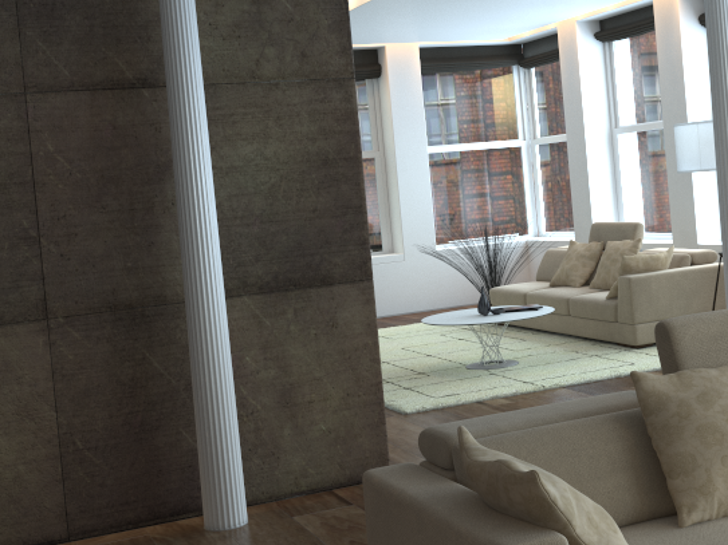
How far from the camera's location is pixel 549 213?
13.9 metres

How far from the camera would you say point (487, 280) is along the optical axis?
1230 centimetres

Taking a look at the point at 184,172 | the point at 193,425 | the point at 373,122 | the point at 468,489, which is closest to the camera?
the point at 468,489

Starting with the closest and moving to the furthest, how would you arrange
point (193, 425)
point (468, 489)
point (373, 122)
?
point (468, 489) → point (193, 425) → point (373, 122)

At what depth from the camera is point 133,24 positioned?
217 inches

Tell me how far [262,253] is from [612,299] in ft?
14.7

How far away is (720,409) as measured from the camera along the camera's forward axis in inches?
141

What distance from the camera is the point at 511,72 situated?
14.0 m

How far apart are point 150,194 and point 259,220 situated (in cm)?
52

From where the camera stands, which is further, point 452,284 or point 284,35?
point 452,284

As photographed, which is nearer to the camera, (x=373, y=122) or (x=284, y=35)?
(x=284, y=35)

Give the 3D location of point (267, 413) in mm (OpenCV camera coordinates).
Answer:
(-455, 669, 5788)

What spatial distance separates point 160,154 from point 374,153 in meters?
8.01

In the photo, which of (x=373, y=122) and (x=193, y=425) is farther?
(x=373, y=122)

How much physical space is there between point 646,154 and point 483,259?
201 centimetres

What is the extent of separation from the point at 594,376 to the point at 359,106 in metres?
6.13

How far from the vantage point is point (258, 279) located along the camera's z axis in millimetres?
5744

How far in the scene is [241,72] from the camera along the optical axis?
18.6 ft

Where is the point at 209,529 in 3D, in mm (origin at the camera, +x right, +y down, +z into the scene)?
(-678, 1142, 5442)

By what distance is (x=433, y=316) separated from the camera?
927cm

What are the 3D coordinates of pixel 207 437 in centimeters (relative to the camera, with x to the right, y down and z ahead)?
(-69, 73, 540)

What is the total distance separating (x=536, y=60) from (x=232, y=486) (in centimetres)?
915

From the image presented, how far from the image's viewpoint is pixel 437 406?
7.76m
